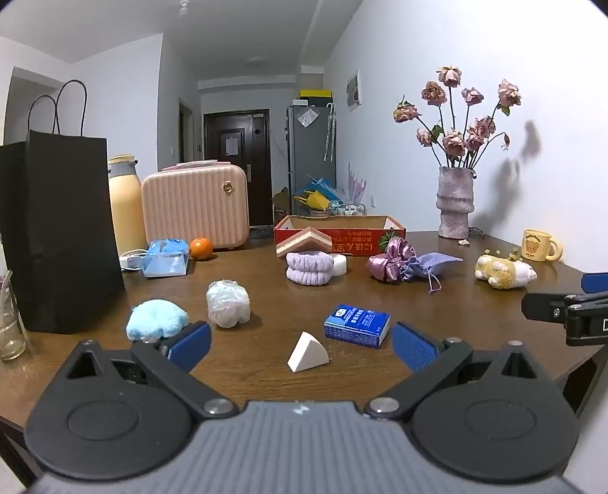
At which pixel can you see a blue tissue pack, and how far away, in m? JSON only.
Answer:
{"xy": [357, 326], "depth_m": 0.340}

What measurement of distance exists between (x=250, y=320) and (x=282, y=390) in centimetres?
16.0

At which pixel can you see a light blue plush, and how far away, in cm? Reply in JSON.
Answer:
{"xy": [157, 319], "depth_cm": 34.7}

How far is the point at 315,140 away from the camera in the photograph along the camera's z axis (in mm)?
3219

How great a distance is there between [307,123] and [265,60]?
150.3 cm

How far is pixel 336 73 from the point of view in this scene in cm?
283.7

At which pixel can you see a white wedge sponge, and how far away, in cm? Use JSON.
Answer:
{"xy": [307, 352], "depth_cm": 29.5}

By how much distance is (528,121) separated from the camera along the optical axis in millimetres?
634

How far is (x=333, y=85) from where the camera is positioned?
3043mm

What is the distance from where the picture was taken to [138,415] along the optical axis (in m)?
0.049

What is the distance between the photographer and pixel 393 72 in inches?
60.46

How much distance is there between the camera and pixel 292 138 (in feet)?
10.421

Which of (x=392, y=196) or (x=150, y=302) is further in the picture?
(x=392, y=196)

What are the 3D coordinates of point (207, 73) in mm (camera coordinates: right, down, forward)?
(-1545, -2930, 3756)

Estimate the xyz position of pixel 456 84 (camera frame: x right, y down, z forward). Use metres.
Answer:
(0.454, -0.501, 0.639)

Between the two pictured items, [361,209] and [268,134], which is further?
[268,134]

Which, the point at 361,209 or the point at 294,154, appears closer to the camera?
the point at 361,209

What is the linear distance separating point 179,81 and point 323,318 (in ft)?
12.929

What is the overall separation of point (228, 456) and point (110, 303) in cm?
54.9

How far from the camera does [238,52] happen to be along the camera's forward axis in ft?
10.250
